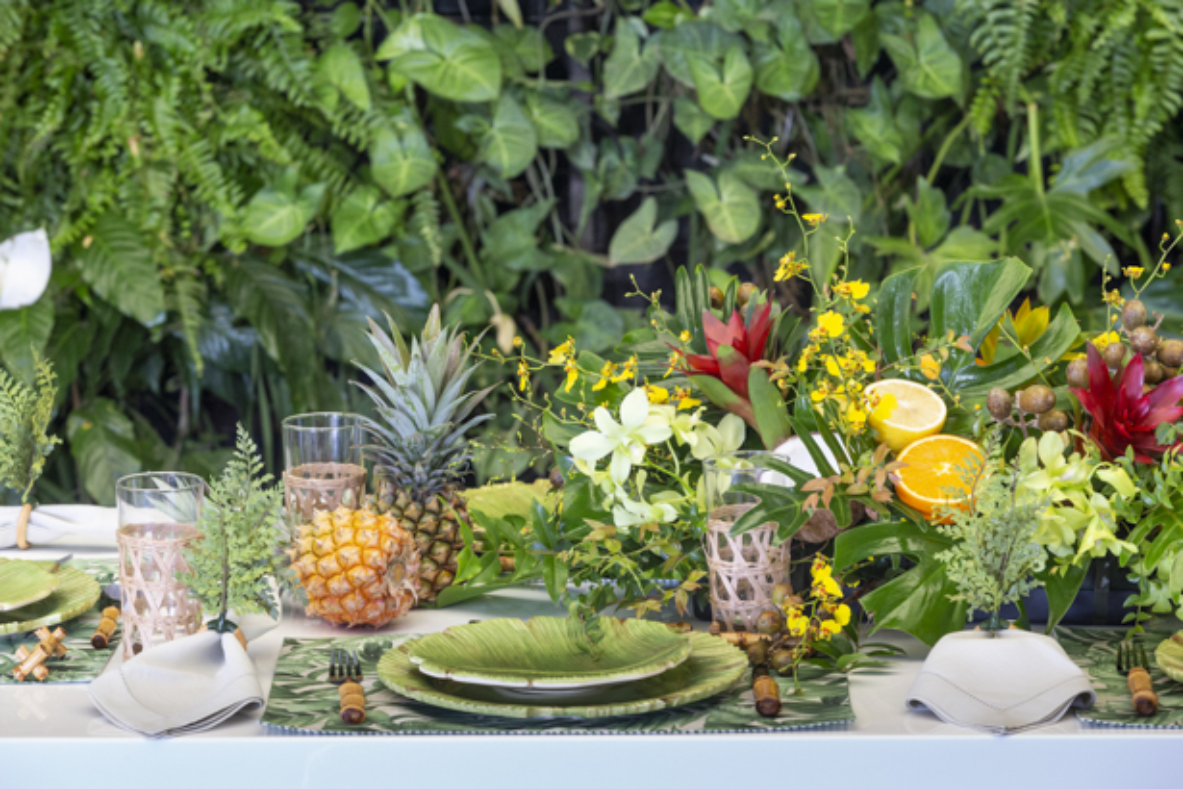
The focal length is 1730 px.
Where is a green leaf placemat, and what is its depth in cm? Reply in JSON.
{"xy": [431, 720], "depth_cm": 127.3}
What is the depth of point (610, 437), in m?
1.427
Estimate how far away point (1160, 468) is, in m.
1.398
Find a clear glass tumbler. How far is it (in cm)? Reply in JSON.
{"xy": [156, 557], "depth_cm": 137.7}
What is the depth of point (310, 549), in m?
1.476
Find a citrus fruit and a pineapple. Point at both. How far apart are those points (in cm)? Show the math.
Citrus fruit: at (937, 472), depth ≈ 140.6 cm
Pineapple: at (424, 441), depth ≈ 159.4 cm
Offset across the image ≈ 43.7 cm
Depth offset = 159.4 - 140.6 = 18.8 cm
Total distance = sqrt(offset across the image^2 + depth offset^2) = sqrt(43.7^2 + 18.8^2) = 47.6 cm
